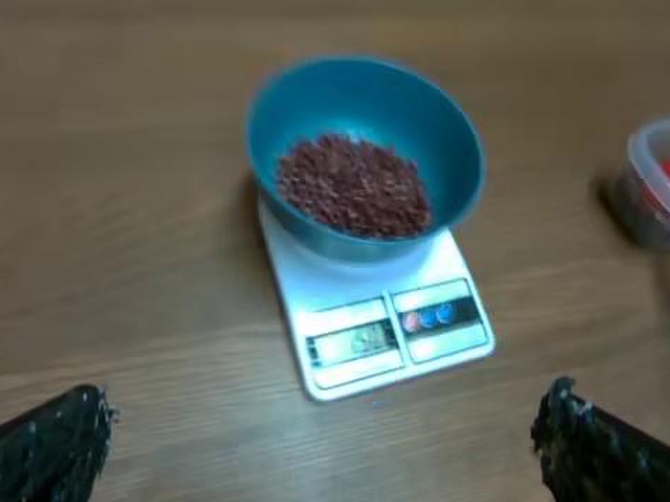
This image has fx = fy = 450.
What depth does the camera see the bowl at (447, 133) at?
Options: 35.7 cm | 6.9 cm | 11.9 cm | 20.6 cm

35.7 cm

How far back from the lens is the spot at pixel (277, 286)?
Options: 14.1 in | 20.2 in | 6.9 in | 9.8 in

14.1 in

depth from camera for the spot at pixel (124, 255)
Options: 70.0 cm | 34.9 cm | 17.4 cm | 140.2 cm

34.9 cm

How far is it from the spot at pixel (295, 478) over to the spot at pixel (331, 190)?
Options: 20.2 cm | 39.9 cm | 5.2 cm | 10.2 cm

20.2 cm

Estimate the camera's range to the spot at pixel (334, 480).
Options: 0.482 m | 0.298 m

0.298 m

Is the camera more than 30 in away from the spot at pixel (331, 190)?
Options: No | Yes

No

